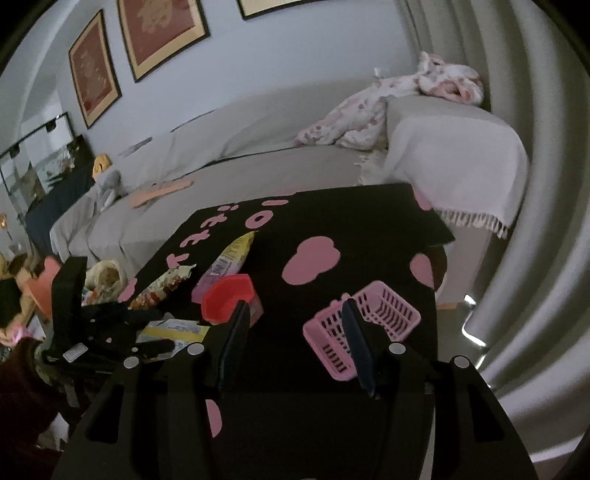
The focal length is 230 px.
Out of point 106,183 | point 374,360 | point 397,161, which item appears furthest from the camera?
point 106,183

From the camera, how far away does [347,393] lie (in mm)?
153

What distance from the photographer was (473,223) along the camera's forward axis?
410 mm

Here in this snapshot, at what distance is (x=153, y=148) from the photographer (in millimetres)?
1144

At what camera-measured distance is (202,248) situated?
0.413 metres

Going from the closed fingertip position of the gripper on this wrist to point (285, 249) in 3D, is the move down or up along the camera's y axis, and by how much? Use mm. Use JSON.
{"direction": "up", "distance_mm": 34}

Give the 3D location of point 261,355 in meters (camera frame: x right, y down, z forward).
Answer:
(-0.034, 0.105, 0.205)

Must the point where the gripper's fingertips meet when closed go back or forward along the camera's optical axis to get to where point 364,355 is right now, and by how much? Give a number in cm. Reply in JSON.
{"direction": "back", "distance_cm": 5.0}

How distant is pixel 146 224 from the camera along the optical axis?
30.68 inches

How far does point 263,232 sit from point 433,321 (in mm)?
294

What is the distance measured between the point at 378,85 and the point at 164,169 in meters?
1.260

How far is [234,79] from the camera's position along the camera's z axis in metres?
0.999

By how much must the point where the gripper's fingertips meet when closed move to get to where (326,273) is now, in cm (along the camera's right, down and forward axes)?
(3.6, -0.7, 14.0)

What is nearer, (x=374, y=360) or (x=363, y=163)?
(x=374, y=360)

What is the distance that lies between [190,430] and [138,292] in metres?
0.432

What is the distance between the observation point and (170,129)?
1.258 metres

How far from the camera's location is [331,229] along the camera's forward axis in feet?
1.098

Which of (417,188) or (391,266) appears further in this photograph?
(417,188)

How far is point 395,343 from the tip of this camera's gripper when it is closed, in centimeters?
6.4

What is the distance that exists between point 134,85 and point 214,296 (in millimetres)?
1845

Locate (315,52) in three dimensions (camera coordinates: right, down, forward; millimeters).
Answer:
(99, -996, 839)

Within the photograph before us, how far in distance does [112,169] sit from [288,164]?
155.0 centimetres

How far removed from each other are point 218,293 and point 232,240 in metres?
0.156

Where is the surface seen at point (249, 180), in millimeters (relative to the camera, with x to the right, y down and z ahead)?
(-154, -225, 729)

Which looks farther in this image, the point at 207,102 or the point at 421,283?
the point at 207,102

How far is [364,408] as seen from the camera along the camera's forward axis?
0.138m

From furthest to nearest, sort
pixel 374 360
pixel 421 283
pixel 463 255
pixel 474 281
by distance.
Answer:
pixel 474 281 → pixel 463 255 → pixel 421 283 → pixel 374 360
